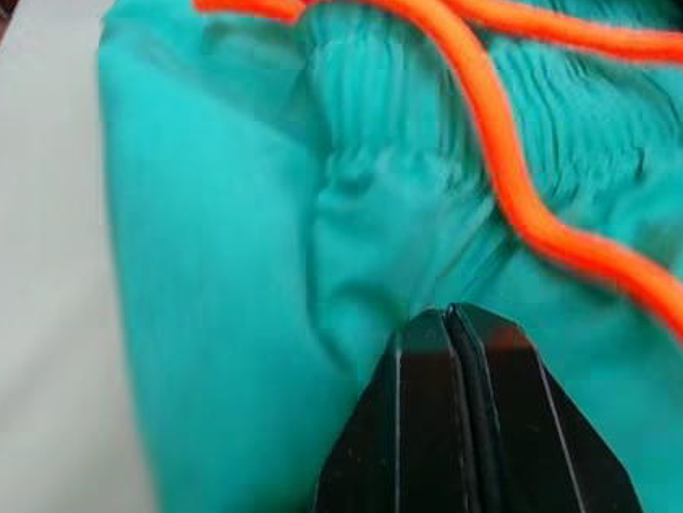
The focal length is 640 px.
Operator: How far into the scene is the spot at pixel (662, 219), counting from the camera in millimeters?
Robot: The spot at pixel (662, 219) lies at roughly 96 mm from the camera.
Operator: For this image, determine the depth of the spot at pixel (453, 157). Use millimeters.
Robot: The distance between the lens and the spot at pixel (453, 157) is 104 mm.
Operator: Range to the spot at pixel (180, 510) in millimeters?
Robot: The distance between the lens and the spot at pixel (180, 510) is 78 mm.
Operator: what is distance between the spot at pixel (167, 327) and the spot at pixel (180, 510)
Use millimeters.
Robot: The distance separating the spot at pixel (167, 327) and the spot at pixel (180, 510) is roughly 26 mm.
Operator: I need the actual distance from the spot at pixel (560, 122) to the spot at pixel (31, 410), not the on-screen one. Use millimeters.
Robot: The straight-line distance between the spot at pixel (560, 122) and the spot at pixel (31, 410) is 101 mm.
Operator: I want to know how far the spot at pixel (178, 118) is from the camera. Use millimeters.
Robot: The estimated depth of the spot at pixel (178, 118) from the camera is 111 mm.
